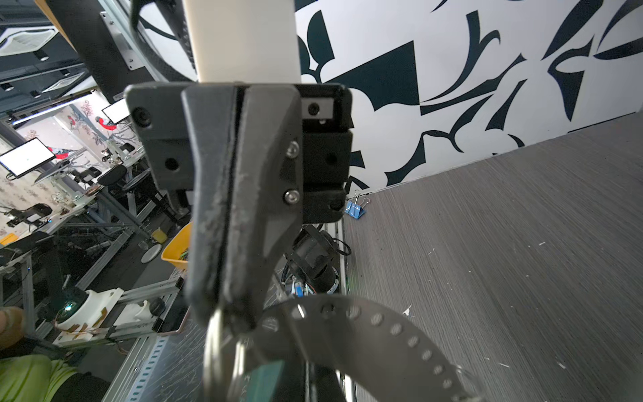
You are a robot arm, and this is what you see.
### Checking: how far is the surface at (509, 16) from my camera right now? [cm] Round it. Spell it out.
forty-five centimetres

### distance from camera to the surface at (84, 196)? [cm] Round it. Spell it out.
two hundred forty centimetres

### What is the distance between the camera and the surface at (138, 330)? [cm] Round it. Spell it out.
sixty centimetres

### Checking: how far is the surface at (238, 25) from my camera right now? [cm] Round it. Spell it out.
ten centimetres

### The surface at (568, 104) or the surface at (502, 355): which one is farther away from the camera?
the surface at (568, 104)

